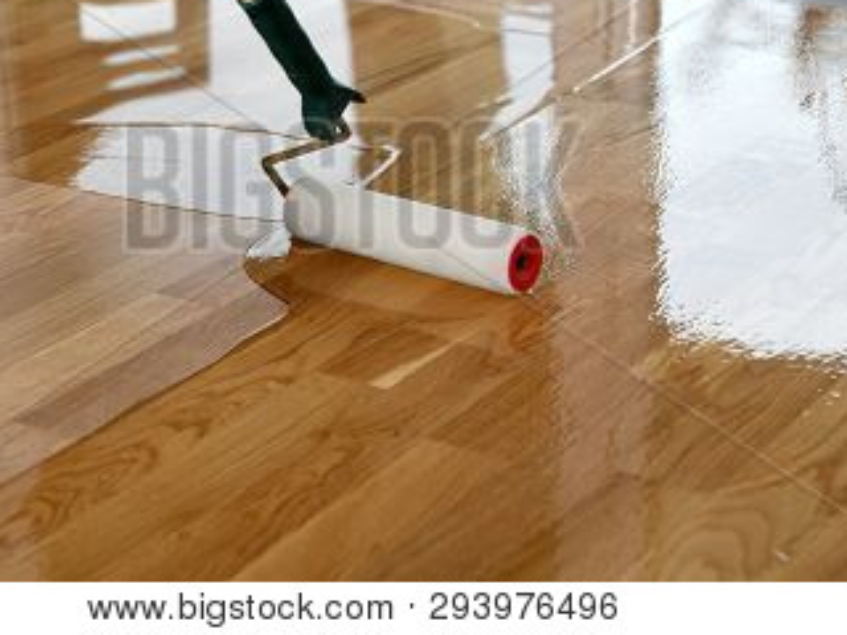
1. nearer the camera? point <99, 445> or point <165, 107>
point <99, 445>
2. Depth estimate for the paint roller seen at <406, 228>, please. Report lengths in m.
~2.76 metres
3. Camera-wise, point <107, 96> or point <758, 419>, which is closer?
point <758, 419>
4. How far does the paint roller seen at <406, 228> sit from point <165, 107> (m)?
~0.50 metres
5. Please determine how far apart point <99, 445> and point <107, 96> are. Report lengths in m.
~0.80 metres
